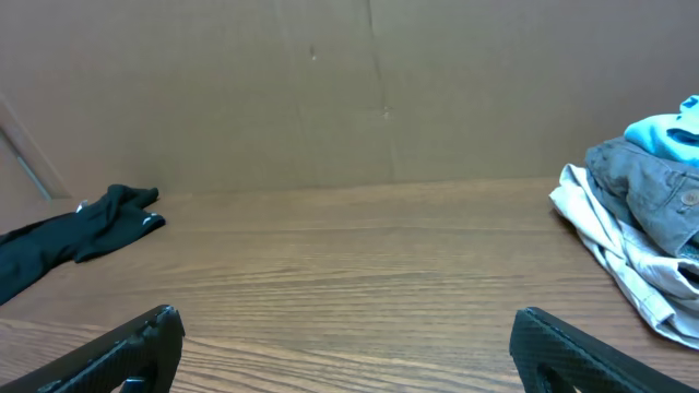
the light blue garment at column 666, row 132 lateral side vs the fingertips	Right.
camera range to the light blue garment	0.350 metres.
